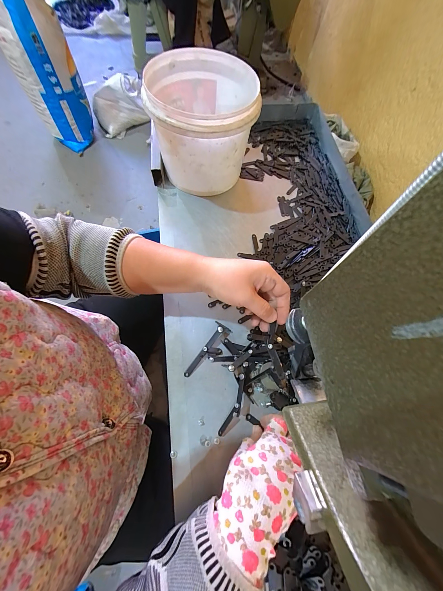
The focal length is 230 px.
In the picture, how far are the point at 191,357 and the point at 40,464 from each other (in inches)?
7.65

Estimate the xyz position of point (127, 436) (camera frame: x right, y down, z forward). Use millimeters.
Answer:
(-121, 182, 296)

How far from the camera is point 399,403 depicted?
7.3cm

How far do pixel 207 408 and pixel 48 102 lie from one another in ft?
6.183

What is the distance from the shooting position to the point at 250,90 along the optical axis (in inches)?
15.82

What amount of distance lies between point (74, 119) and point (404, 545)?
2.047 m

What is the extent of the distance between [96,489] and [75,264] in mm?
248

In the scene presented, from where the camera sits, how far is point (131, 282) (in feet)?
0.985

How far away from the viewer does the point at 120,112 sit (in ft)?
5.151

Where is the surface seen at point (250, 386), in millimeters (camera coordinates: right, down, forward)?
(42, 132, 332)

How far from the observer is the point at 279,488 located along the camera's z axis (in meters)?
0.223

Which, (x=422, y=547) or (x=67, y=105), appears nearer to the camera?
(x=422, y=547)

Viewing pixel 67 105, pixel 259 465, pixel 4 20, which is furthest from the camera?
pixel 67 105

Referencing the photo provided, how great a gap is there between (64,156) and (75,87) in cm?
41.3

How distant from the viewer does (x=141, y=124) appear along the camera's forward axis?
157.0 centimetres

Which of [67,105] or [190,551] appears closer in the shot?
[190,551]

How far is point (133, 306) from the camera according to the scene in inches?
21.05

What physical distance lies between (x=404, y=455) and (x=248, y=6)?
2.594 meters

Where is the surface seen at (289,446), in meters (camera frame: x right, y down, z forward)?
(0.076, 0.167, 0.253)

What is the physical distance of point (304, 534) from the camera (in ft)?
0.894

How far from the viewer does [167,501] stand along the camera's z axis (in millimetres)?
432

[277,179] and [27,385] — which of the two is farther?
[277,179]

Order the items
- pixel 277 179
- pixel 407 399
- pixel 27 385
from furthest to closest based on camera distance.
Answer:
pixel 277 179 → pixel 27 385 → pixel 407 399
